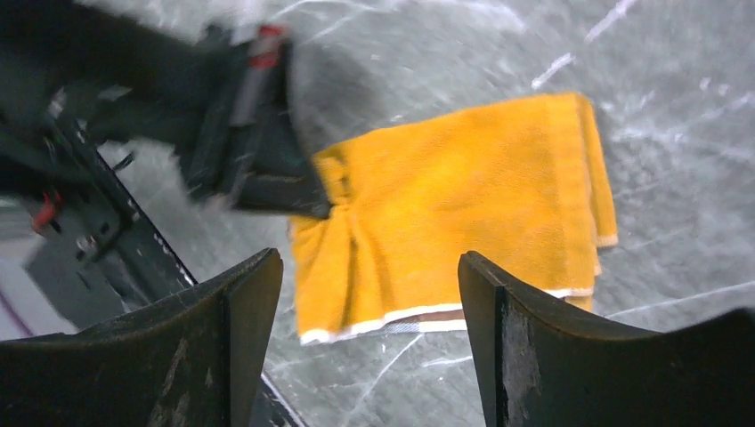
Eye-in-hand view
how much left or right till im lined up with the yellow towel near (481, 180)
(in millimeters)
68 millimeters right
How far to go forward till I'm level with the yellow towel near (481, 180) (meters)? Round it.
approximately 0.09 meters
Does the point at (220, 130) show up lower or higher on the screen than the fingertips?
higher
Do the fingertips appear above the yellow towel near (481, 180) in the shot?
no
